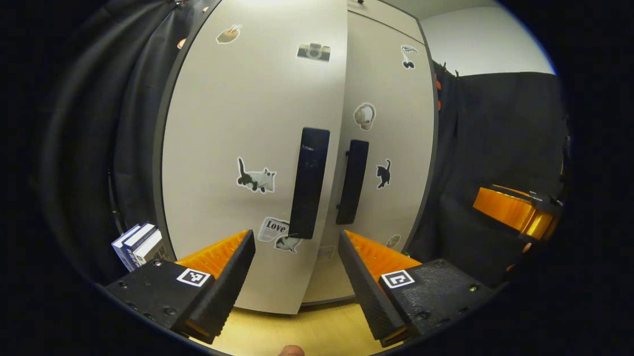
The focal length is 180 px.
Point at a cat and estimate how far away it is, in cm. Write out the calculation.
Pixel: (256, 178)
Edges: (238, 171), (275, 186)
Apparent size = sqrt((275 - 238)^2 + (186 - 171)^2) = 40 px
True size: about 4.4 cm
Distance = focal length * true size / apparent size = 180 * 4.4 / 40 = 19.8 cm
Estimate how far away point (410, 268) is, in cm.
6.3
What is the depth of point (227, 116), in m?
0.184
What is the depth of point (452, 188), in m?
0.550
